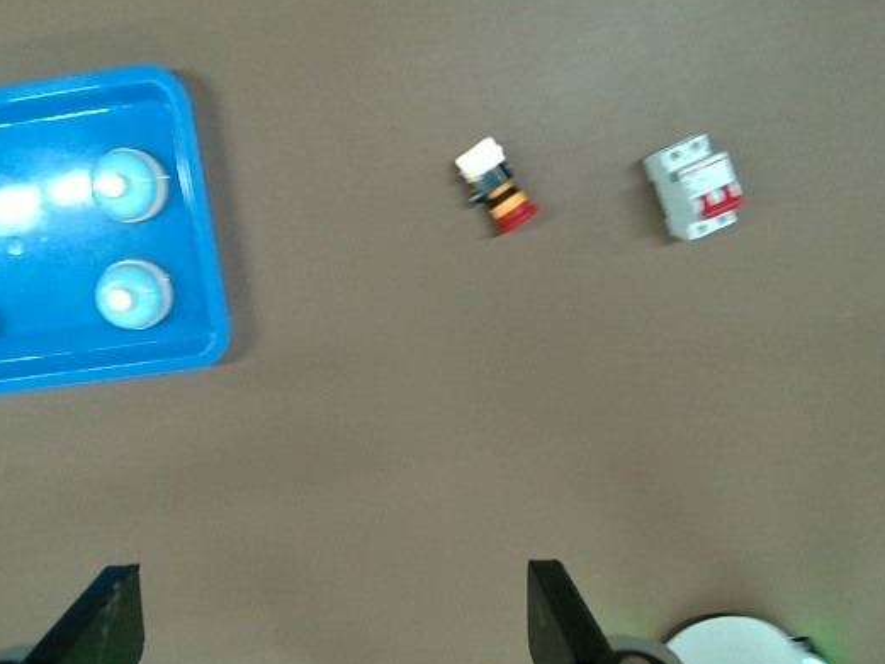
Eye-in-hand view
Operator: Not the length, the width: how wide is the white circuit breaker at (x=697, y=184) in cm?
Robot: 6.1
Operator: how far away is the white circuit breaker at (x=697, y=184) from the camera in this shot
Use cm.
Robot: 50.8
